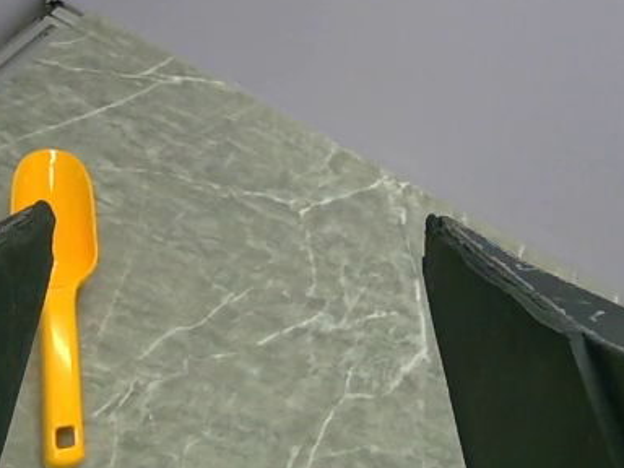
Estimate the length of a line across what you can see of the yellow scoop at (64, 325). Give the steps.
Real size ≈ 21.9 cm
Edges: (47, 149), (78, 463)
Size in pixels = √((78 − 47)² + (463 − 149)²) = 316 px
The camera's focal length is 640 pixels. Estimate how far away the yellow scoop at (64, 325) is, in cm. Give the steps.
Depth = focal length × real size ÷ size in pixels = 640 × 21.9 ÷ 316 = 44.4 cm
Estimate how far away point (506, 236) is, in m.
0.819
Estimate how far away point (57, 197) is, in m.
0.455
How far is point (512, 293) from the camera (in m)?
0.098
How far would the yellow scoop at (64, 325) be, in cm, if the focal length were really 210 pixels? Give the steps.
Depth = focal length × real size ÷ size in pixels = 210 × 21.9 ÷ 316 = 14.6 cm
